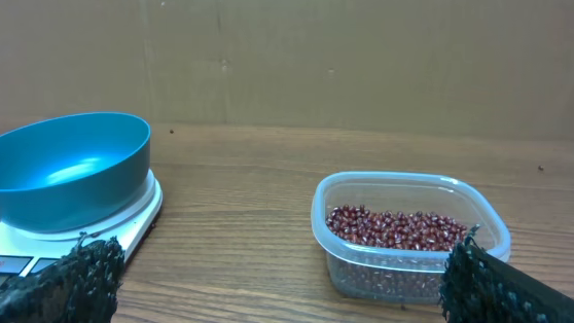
Question: Tell me if the white scale at (12, 251) is up or down from the blue bowl at (56, 193) in this photo.
Options: up | down
Answer: down

Question: are the fingers sitting to the left of the white scale at (12, 251)?
Options: No | Yes
Answer: No

Question: In the image, does the gripper appear to the left of the blue bowl at (56, 193)?
Options: Yes | No
Answer: No

